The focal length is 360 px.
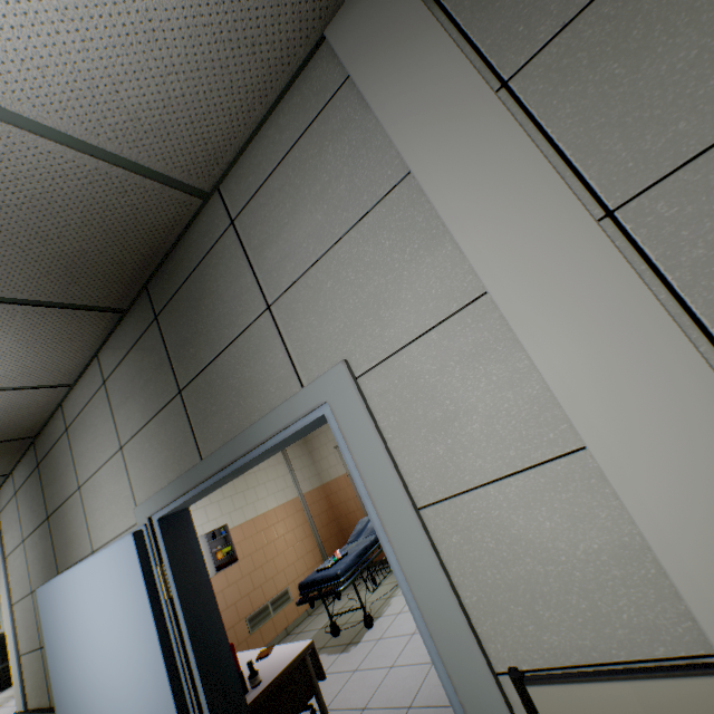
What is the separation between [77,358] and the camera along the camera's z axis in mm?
2461

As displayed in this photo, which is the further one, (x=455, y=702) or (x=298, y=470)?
(x=298, y=470)

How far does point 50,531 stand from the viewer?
10.2 ft

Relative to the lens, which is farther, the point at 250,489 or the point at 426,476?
the point at 250,489

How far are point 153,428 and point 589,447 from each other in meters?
2.18

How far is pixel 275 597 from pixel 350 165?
663 centimetres

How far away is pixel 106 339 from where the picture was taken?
7.98ft

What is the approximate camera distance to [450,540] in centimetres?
112

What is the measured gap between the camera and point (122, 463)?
7.71 feet

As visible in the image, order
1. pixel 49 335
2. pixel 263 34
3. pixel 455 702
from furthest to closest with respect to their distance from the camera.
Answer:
pixel 49 335 > pixel 263 34 > pixel 455 702

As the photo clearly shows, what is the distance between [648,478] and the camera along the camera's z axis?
82cm

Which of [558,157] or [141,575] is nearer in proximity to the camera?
[558,157]

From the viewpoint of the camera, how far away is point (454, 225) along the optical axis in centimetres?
107

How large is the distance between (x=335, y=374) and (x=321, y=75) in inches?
45.7

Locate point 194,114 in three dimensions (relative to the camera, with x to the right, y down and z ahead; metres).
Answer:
(-0.63, -0.95, 1.40)

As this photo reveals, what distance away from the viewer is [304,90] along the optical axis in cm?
144

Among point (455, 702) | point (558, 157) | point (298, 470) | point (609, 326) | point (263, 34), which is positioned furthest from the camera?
point (298, 470)

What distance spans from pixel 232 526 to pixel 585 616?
240 inches

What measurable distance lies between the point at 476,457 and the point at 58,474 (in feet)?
11.5

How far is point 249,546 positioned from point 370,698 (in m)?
3.41

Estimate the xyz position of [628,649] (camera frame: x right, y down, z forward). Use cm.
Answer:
(66, 71, 87)

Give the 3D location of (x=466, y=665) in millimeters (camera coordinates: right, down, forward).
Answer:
(328, 921, 1065)

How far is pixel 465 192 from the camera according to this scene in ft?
3.44
